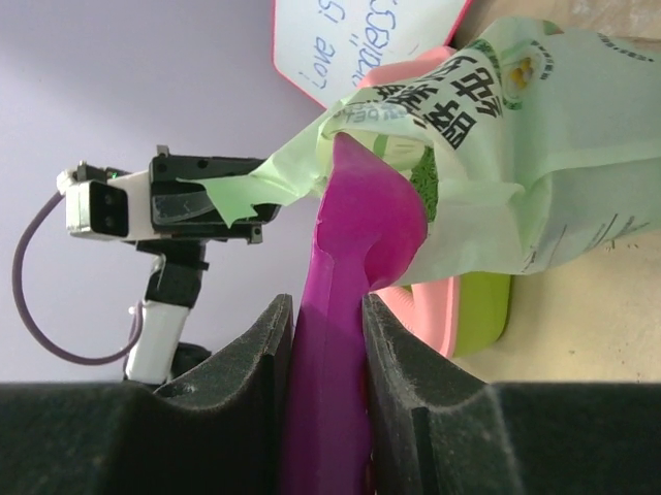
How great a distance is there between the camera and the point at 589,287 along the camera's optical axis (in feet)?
1.213

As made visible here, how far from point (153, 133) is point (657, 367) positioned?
2.923 feet

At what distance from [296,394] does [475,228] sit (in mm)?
143

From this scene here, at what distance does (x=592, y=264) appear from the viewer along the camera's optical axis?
36.7 cm

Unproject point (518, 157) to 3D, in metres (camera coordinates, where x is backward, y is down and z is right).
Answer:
(-0.224, -0.045, 0.094)

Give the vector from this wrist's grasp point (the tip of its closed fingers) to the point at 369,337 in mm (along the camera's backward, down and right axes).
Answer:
(41, 4, 10)

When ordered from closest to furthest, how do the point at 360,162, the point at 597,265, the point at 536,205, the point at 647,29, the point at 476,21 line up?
1. the point at 360,162
2. the point at 536,205
3. the point at 647,29
4. the point at 597,265
5. the point at 476,21

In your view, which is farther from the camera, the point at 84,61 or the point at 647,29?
the point at 84,61

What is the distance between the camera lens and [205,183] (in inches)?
13.73

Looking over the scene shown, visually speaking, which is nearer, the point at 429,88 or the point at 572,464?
the point at 572,464

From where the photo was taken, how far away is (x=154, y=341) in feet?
1.852

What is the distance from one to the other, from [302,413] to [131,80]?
93.5cm

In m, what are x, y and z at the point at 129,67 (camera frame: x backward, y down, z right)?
(-0.872, -0.350, -0.390)

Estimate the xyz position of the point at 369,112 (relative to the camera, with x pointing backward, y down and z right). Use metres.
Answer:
(-0.213, -0.064, 0.018)

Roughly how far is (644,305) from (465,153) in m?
0.221

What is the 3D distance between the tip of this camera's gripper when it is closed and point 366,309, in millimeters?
27

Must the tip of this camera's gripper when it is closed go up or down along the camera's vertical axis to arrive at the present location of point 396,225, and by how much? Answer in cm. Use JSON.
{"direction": "up", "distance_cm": 2.7}

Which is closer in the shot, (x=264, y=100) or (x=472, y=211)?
(x=472, y=211)

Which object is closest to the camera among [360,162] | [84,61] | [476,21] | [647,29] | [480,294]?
[360,162]

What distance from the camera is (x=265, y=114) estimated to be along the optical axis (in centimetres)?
92.9

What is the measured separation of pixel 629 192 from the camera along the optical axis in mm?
233

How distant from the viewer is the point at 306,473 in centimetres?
9.4

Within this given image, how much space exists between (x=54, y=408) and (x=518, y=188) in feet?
0.695

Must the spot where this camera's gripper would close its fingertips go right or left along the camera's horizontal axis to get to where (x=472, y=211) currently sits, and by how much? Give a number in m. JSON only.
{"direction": "right", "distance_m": 0.068}

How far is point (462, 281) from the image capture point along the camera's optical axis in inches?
17.16

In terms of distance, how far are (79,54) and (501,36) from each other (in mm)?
876

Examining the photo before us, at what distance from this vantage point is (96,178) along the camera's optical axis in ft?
1.199
